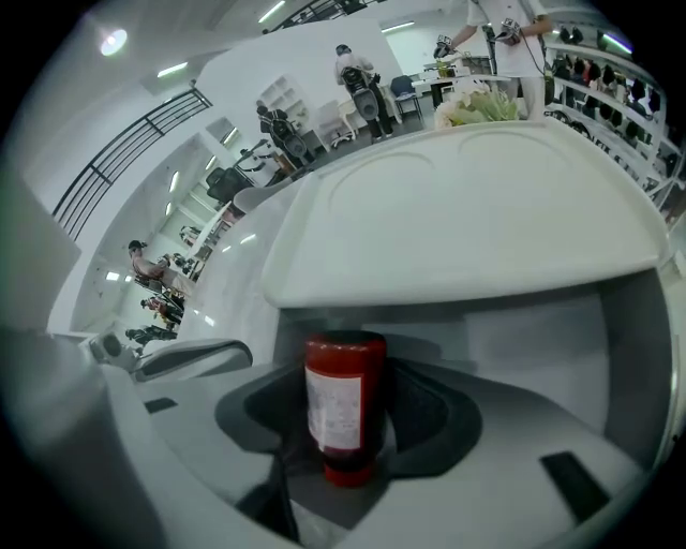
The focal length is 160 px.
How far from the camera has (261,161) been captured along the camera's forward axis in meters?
2.924

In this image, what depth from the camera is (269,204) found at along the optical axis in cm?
45.1

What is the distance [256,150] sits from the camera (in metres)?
2.869

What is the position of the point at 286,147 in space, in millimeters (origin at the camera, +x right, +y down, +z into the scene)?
(-1078, -2390, 2378)

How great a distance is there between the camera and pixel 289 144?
7.751ft

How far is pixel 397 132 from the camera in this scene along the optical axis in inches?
78.80

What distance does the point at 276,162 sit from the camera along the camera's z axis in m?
3.230

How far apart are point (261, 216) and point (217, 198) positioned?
93.58 inches

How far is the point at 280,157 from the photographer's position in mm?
3068

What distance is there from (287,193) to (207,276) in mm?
445

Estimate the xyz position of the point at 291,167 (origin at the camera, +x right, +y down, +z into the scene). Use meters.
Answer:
(-1.276, -2.574, 3.233)

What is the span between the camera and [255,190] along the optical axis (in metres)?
0.815
